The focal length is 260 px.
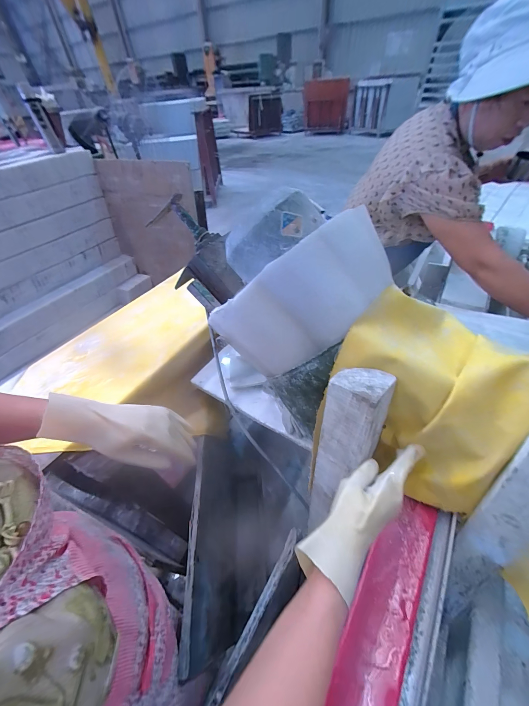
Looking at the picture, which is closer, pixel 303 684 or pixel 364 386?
pixel 303 684

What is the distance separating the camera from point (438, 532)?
1.230 feet

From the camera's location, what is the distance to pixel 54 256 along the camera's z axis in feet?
4.521

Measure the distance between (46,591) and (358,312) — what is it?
406mm

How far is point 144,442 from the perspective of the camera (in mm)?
346

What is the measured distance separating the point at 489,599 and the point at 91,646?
27.94 inches

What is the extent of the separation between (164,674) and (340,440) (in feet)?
1.299

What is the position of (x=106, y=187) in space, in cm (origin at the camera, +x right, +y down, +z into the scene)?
(-85.2, -89.3, 143.0)

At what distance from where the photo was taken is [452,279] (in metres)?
0.782

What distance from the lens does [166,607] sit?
412 mm

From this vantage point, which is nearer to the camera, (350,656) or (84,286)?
(350,656)

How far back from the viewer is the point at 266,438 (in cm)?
126.1

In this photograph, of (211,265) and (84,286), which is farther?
(84,286)

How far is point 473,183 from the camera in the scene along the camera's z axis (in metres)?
0.619

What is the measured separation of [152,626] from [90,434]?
0.895 ft

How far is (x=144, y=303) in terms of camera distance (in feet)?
2.761

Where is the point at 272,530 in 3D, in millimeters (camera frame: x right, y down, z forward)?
(32, 675, 1010)

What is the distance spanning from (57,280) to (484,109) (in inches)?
70.48

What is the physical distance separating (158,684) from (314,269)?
57.5cm

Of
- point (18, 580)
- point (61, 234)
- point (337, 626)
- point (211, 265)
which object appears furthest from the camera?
point (61, 234)

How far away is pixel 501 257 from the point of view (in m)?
0.598

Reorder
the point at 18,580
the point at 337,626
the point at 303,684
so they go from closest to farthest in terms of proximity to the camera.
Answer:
the point at 18,580 → the point at 303,684 → the point at 337,626

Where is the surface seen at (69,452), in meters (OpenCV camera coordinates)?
(-0.372, 0.190, 0.503)
